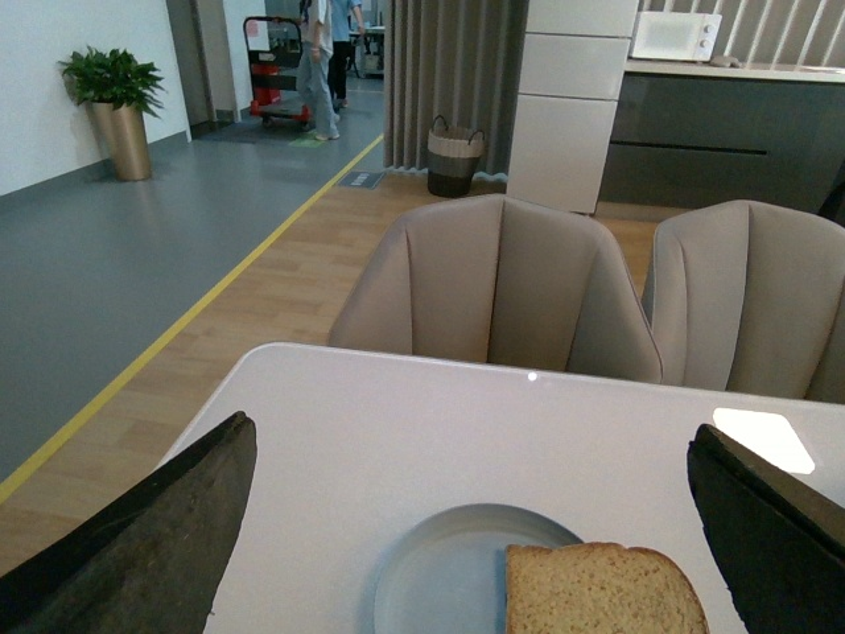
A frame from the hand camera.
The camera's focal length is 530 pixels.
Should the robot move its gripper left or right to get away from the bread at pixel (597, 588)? left
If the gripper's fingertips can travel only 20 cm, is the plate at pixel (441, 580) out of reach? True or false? true
